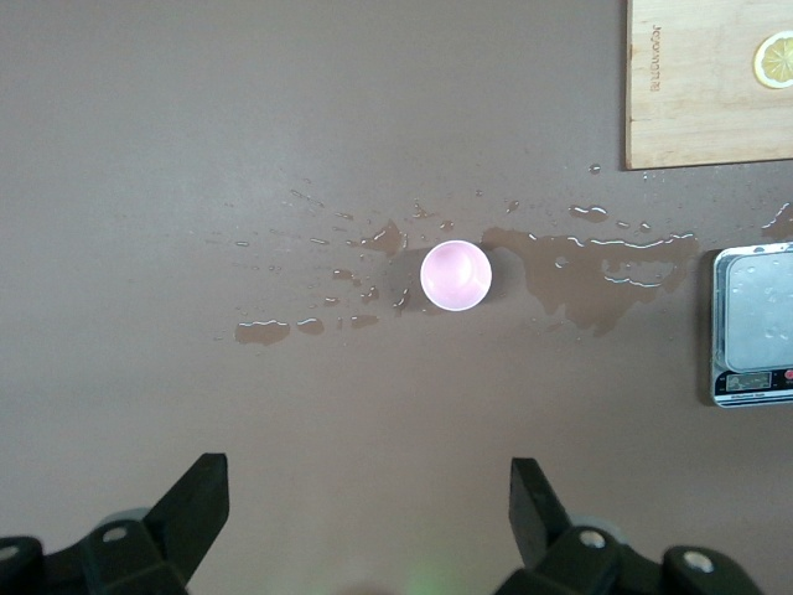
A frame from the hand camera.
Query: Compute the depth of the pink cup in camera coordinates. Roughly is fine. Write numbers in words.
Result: fifty-seven centimetres
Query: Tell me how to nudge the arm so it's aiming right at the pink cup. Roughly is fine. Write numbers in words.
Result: right: seven centimetres and up: six centimetres
